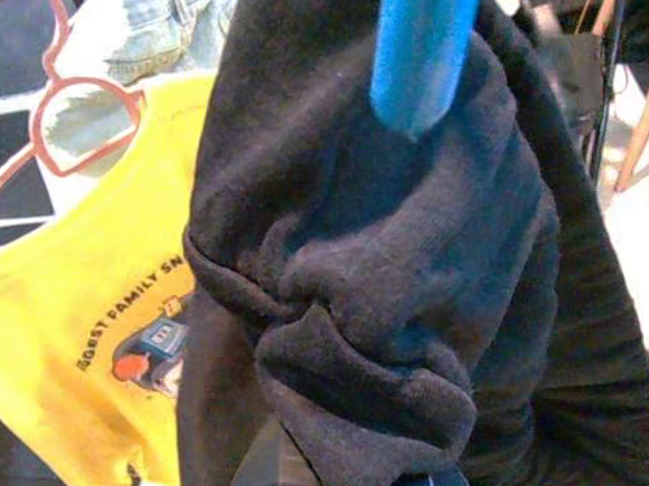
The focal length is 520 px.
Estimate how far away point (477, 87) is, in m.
0.074
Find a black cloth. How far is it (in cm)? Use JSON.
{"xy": [393, 308], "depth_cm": 7.1}
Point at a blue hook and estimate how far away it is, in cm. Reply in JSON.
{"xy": [425, 47], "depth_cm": 6.4}
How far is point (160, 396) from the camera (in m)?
0.538
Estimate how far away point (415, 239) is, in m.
0.074
